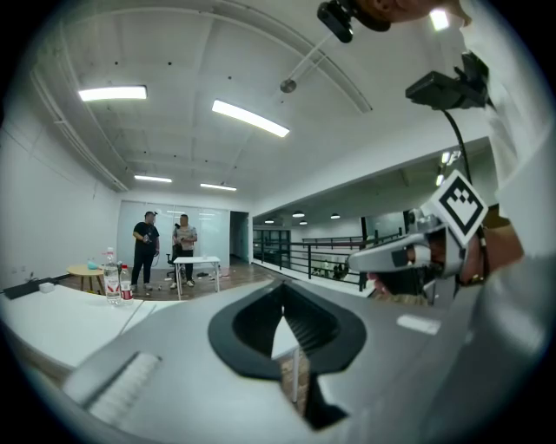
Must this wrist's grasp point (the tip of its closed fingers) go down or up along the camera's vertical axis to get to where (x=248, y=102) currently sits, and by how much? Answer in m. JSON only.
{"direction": "up", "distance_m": 2.228}

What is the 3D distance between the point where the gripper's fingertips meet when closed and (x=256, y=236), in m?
5.505

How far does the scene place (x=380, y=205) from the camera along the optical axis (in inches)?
208.40

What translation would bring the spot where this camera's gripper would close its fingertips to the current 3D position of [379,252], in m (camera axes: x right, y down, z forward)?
(0.127, -0.006, 0.038)

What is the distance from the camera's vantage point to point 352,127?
205.7 centimetres

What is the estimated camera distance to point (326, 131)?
256.3 cm

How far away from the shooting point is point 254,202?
18.841 ft

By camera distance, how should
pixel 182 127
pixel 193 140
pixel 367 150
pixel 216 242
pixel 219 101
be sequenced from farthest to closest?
pixel 216 242, pixel 193 140, pixel 182 127, pixel 367 150, pixel 219 101

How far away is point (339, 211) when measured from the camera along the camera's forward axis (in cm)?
624.4

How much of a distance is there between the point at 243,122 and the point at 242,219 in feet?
13.832

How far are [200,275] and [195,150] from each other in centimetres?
365.1

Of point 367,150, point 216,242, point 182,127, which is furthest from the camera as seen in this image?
point 216,242

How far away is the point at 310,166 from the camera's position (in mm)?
3038

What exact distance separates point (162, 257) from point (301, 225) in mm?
5728

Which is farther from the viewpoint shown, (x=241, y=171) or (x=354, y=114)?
(x=241, y=171)

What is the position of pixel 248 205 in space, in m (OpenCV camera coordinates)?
(-1.393, -0.559, 5.652)

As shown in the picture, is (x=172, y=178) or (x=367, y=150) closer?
(x=367, y=150)

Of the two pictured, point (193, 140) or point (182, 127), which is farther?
point (193, 140)

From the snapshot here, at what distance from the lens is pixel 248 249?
17.728 feet

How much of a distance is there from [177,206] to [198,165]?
173.5 centimetres

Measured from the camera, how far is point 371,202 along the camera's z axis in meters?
5.513

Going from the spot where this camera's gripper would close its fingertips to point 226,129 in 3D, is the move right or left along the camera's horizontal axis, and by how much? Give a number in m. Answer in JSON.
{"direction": "left", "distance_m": 1.288}

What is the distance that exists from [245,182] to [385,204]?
654.0cm

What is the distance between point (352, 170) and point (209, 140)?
11.441ft

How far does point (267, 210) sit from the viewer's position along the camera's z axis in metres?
4.772

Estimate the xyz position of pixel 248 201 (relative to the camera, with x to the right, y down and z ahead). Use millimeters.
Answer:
(-1363, -718, 5686)

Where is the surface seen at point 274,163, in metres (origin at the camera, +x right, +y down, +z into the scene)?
(-0.156, -1.865, 4.271)
